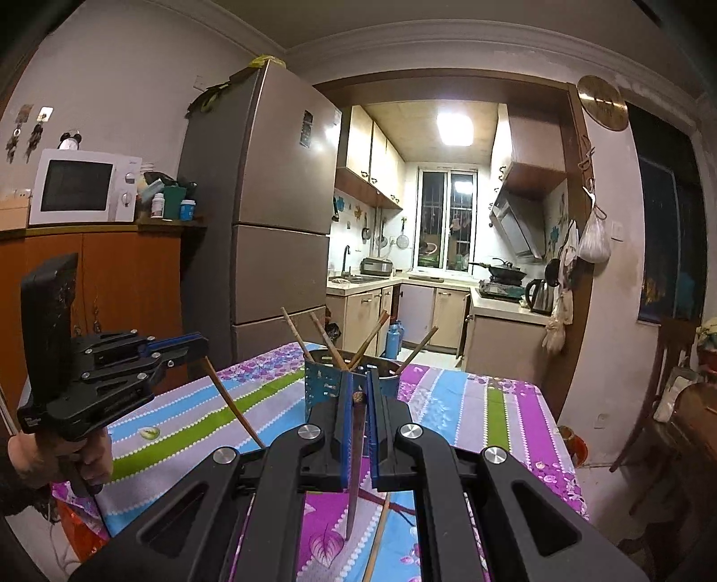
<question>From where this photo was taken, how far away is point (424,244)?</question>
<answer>Approximately 11.5ft.</answer>
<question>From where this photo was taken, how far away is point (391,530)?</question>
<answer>Approximately 0.8ft.</answer>
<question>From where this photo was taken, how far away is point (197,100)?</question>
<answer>Approximately 3.0ft.</answer>
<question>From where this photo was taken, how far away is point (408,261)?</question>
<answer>Approximately 11.4ft.</answer>
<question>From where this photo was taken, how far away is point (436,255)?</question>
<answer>Approximately 11.4ft.</answer>
